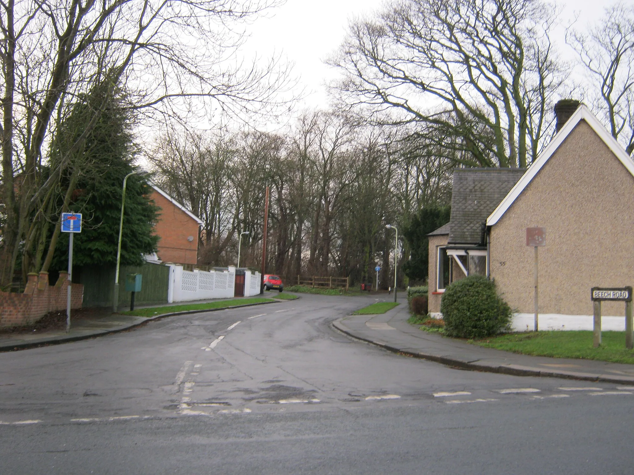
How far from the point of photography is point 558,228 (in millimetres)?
17422

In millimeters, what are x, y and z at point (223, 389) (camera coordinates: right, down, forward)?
(-1454, 2355, 9117)

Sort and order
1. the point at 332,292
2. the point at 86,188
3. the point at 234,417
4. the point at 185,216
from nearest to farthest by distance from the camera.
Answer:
the point at 234,417 < the point at 86,188 < the point at 185,216 < the point at 332,292

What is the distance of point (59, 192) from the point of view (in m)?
19.9

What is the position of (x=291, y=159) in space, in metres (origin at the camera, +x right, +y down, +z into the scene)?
(-2.61, -7.85, 59.41)

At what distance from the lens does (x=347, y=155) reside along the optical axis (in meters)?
57.2

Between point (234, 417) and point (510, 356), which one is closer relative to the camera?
point (234, 417)

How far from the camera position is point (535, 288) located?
1723 centimetres

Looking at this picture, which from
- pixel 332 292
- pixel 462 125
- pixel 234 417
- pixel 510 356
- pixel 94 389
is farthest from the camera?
pixel 332 292

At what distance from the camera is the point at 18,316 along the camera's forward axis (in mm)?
16344

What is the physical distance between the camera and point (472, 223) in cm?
2069

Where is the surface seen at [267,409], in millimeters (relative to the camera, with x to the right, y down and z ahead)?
(-640, 2247, 7684)

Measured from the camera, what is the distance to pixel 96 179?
64.7 feet

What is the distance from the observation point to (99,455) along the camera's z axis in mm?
5512

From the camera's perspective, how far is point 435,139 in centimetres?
2902

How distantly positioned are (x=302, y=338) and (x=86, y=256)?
1130 centimetres

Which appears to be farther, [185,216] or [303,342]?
[185,216]

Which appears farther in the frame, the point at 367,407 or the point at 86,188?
the point at 86,188

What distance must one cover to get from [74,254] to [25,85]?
33.7 feet

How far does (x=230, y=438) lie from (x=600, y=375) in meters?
7.81

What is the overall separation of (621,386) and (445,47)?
22.4 m

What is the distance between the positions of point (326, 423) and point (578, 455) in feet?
8.90

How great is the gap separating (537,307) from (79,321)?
14.7 metres
